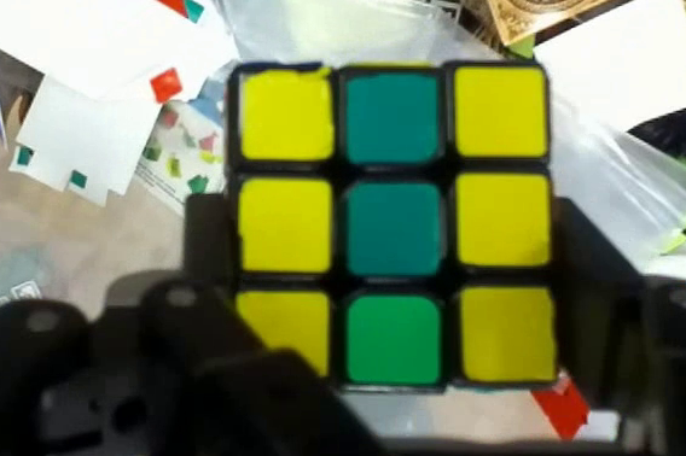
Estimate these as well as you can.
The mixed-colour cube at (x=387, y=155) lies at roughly 15 cm from the camera.
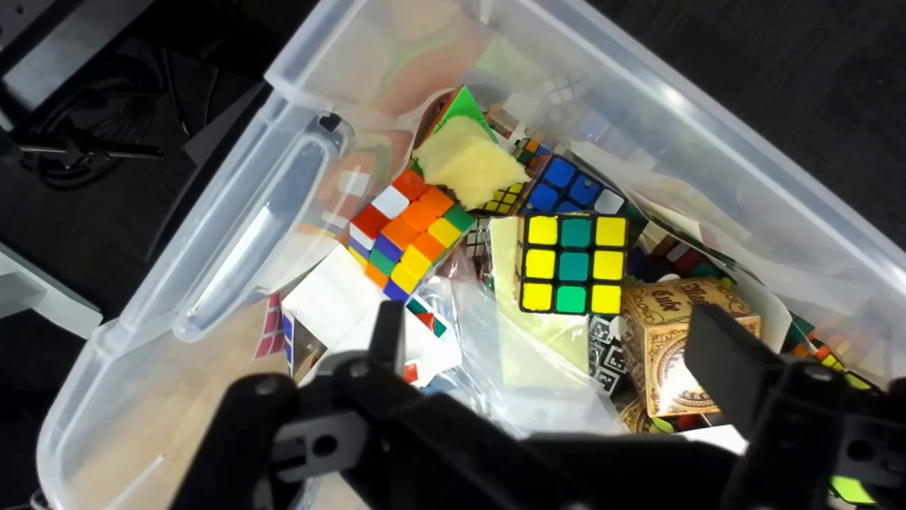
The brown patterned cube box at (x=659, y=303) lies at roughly 30 cm from the camera.
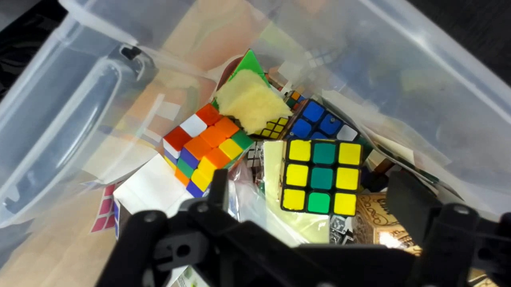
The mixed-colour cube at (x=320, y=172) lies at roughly 22 cm from the camera.
